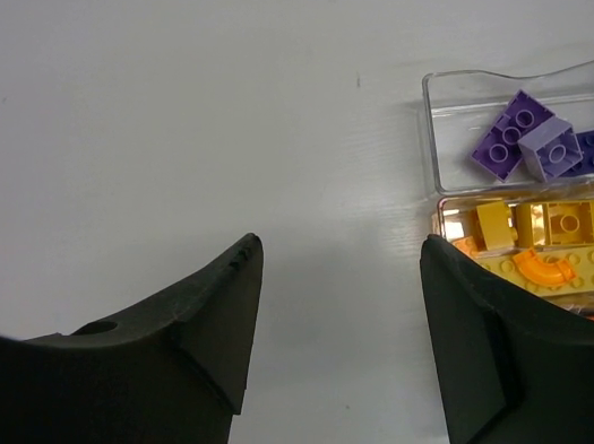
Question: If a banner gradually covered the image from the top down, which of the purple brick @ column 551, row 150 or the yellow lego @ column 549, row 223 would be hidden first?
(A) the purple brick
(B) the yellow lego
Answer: A

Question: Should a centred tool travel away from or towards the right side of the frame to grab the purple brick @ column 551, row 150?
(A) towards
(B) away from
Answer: A

